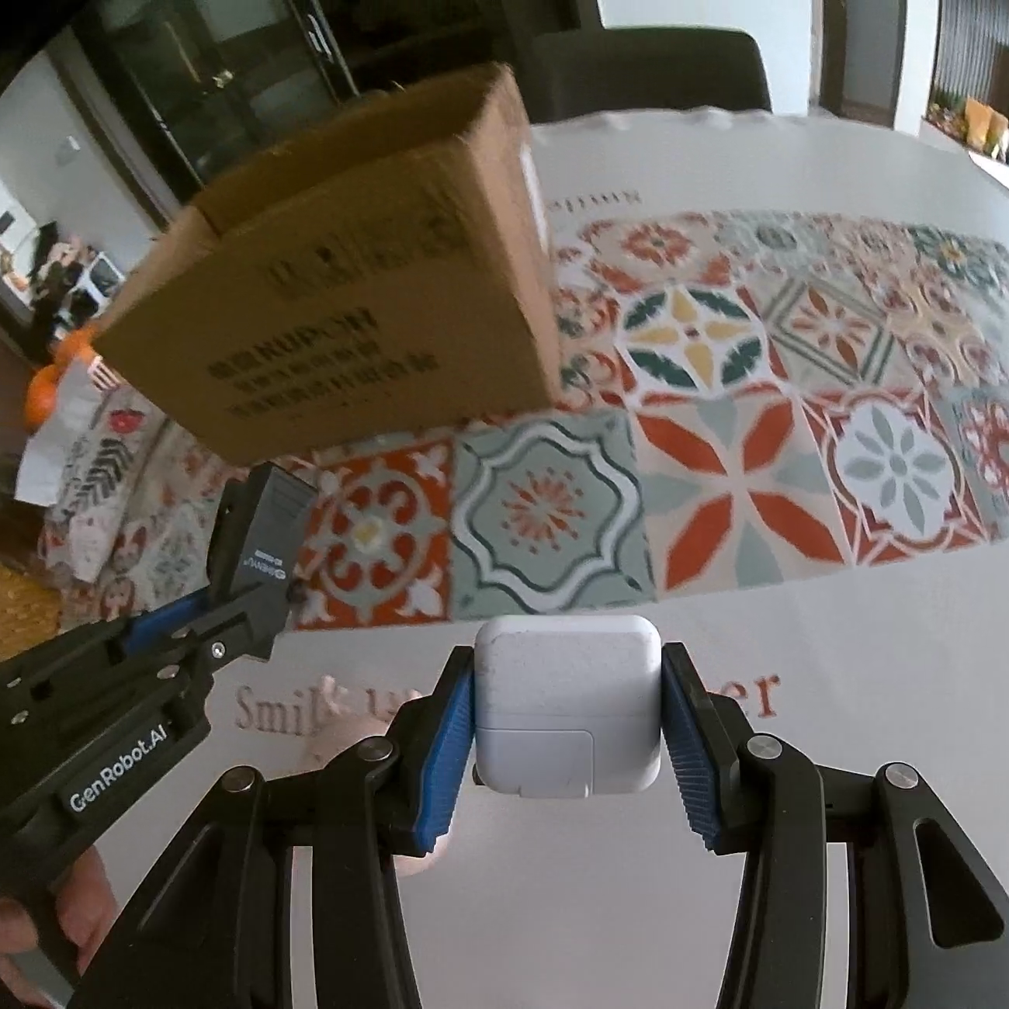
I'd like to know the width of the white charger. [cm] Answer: 4.2cm
